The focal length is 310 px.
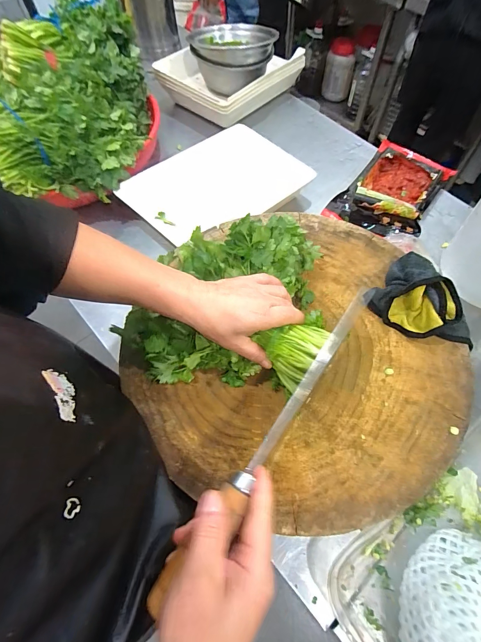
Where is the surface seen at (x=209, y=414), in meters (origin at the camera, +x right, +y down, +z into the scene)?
(-0.035, 0.114, 0.362)

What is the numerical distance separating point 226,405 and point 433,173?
2.275ft

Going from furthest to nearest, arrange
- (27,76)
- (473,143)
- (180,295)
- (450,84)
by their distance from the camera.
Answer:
(473,143)
(450,84)
(27,76)
(180,295)

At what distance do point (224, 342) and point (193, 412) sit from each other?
0.10 m

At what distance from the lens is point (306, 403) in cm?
36.5

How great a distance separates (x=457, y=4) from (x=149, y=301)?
1.41m

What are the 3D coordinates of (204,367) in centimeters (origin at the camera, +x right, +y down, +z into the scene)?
(-4.3, 6.0, 38.4)

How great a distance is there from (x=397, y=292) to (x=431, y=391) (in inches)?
5.33

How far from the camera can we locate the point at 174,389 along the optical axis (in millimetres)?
377

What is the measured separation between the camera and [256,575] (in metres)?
0.18

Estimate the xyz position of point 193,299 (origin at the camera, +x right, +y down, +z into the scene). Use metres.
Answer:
(-0.045, -0.019, 0.311)

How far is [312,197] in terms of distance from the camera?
69.1 cm

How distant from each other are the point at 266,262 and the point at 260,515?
0.27 m

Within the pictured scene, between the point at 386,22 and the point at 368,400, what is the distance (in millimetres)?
1922

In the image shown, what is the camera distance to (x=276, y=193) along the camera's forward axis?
2.256ft

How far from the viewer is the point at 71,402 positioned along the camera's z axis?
0.21 m

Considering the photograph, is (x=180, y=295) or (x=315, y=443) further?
(x=315, y=443)

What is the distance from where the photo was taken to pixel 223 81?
2.644 feet

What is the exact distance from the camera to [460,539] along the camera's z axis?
0.33 metres

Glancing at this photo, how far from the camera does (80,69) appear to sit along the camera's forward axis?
2.127 ft

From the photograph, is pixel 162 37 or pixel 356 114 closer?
pixel 162 37

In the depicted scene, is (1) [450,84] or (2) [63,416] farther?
(1) [450,84]

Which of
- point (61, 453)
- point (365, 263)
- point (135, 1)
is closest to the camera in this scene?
point (61, 453)
